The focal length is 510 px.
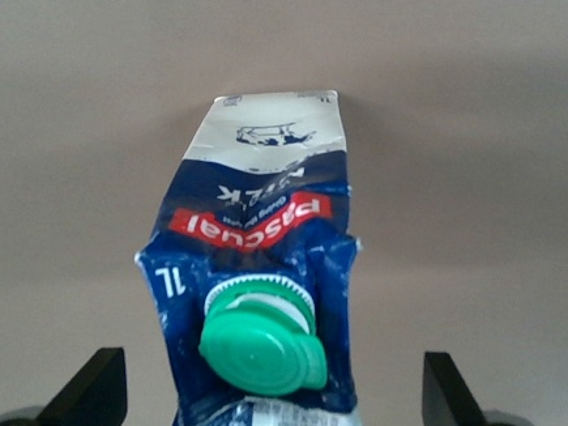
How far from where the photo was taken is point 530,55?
0.285 metres

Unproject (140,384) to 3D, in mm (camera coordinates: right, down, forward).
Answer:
(-111, 133, 408)

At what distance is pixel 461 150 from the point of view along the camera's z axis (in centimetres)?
31.3

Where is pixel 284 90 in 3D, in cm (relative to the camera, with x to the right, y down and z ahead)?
(0.0, -7.4, 30.1)

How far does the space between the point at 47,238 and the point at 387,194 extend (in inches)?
9.07

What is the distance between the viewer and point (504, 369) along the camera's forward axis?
0.391m

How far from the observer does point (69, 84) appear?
11.97 inches

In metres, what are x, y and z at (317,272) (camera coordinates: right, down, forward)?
(0.010, 0.016, 0.141)

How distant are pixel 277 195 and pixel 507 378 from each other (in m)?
0.315

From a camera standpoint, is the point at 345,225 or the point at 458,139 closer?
the point at 345,225

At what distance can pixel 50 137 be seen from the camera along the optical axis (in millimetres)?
320

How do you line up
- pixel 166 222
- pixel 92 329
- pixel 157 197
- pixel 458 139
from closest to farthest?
pixel 166 222, pixel 458 139, pixel 157 197, pixel 92 329

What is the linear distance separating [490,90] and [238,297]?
0.232 meters

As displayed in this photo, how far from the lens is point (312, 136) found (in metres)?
0.234

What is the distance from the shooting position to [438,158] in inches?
12.45

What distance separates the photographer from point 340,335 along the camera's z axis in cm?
14.1

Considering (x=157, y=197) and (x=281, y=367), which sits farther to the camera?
(x=157, y=197)

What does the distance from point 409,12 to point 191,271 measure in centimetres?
21.2

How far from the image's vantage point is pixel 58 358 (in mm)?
399

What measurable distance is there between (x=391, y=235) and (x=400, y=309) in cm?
6.2

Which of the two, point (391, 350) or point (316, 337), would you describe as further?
point (391, 350)

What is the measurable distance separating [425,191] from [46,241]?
0.257 m

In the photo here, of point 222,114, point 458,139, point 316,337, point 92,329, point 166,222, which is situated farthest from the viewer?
point 92,329
